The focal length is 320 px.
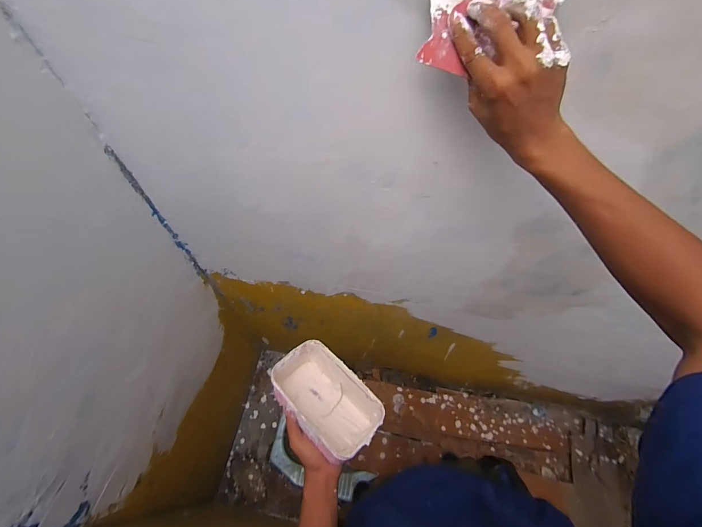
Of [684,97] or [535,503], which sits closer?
[684,97]

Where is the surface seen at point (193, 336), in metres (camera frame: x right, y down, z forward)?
(-0.482, 0.224, 0.986)

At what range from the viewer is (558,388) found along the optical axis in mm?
1434

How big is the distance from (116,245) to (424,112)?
658 millimetres

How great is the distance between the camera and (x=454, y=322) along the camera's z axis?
38.21 inches

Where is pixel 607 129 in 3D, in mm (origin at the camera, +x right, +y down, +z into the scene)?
(335, -175, 422)

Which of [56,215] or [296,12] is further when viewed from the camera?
[56,215]

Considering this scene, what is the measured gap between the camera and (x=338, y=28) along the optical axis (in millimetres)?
378

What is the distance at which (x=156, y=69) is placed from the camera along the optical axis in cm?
48.8

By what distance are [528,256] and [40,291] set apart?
2.929 ft

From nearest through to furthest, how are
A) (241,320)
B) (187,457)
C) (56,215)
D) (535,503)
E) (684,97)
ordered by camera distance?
(684,97), (535,503), (56,215), (187,457), (241,320)

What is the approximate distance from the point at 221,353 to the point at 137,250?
21.56 inches

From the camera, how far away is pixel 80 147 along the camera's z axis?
56.4cm

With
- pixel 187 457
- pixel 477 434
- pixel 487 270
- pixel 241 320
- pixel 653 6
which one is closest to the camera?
pixel 653 6

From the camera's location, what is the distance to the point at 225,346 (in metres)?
1.166

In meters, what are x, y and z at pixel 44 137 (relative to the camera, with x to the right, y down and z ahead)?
(-0.487, -0.200, 0.511)

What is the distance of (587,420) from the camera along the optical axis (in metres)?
1.475

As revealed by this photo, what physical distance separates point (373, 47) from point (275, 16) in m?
0.120

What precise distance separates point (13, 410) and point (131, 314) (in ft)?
0.848

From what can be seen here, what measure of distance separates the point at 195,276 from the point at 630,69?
99.5 cm

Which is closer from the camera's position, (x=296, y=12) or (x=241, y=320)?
(x=296, y=12)

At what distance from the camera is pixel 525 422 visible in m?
1.491

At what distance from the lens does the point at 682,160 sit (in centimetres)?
43.9
